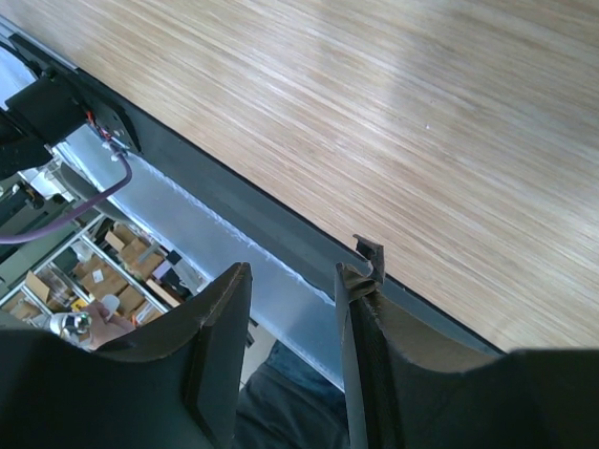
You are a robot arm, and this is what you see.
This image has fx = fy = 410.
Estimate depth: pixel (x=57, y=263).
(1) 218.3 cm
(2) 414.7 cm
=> 2
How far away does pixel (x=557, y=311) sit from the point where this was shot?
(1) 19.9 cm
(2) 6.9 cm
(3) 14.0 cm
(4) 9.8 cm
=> 1
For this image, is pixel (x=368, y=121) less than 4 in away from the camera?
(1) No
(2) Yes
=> 1
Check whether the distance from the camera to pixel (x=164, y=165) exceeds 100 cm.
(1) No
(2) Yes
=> 1
